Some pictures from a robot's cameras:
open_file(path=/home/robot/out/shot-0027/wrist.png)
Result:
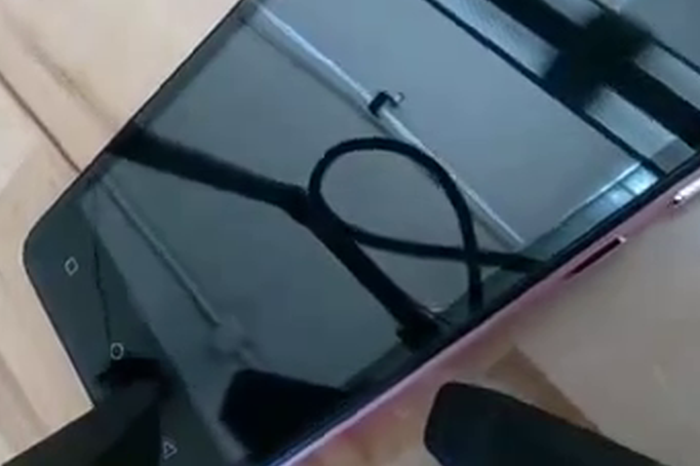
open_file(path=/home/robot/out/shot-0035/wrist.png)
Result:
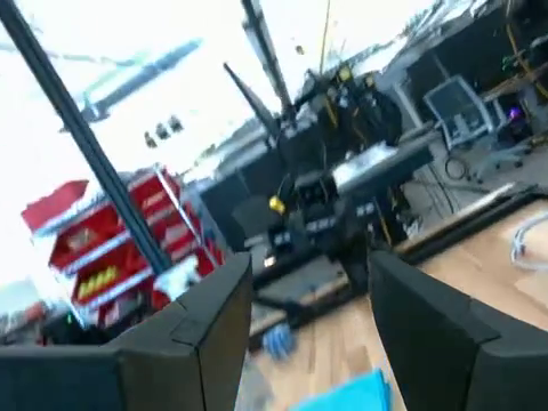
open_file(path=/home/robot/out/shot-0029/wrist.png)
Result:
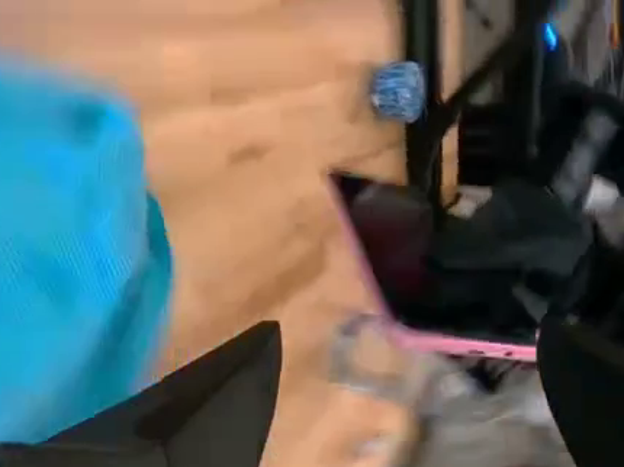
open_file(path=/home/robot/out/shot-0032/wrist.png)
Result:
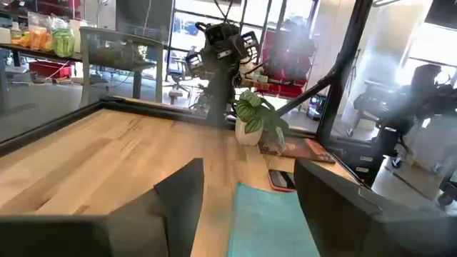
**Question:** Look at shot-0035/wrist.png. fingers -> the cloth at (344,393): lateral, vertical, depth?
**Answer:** 6.8 cm right, then 32.9 cm down, then 25.6 cm forward.

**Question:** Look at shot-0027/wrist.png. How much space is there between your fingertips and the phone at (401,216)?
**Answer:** 3.4 cm.

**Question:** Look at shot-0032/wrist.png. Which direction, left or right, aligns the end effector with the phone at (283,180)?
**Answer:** Right.

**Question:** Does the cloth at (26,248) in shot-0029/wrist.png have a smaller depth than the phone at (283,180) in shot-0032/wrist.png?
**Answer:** Yes.

